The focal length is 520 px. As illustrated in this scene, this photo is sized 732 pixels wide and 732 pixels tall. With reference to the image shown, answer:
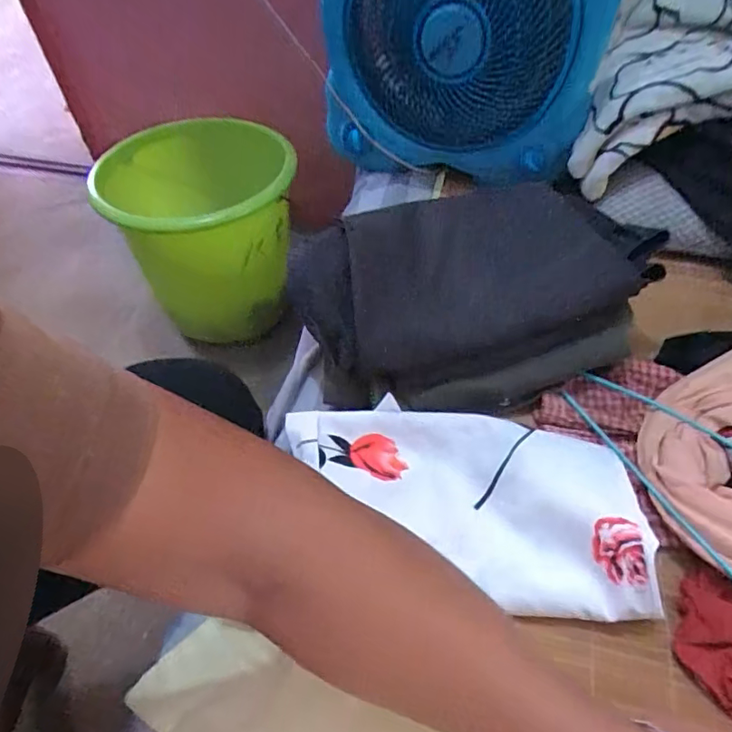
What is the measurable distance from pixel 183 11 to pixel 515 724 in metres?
1.011

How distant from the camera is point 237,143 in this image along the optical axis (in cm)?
91.9

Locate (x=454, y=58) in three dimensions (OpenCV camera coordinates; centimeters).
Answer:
(10.2, -35.4, 60.2)

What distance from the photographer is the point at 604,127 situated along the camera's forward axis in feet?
1.946

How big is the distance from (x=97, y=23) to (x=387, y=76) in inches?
24.98

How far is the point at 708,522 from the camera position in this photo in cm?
40.1

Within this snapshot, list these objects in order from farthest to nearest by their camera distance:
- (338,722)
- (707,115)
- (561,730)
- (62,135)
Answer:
(62,135) > (707,115) > (338,722) > (561,730)

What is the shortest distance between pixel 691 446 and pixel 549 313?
164mm

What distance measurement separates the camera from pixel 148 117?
107.3cm

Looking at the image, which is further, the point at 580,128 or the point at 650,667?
the point at 580,128

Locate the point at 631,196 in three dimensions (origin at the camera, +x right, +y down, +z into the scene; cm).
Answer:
(31.3, -20.0, 61.5)

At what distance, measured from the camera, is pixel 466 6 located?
1.798 ft

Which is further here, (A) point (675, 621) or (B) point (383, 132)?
(B) point (383, 132)

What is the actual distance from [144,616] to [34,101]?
1507 mm

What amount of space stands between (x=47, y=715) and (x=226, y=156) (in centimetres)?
86.0

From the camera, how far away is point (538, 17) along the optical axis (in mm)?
534

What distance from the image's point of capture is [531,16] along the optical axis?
538 mm

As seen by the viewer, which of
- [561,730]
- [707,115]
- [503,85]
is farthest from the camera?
[503,85]

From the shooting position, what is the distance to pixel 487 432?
458mm

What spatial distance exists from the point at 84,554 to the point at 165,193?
33.37 inches

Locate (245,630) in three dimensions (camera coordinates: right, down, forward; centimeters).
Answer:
(-9.0, 19.9, 39.2)

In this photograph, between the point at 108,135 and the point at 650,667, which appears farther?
the point at 108,135

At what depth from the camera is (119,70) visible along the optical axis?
3.331 feet
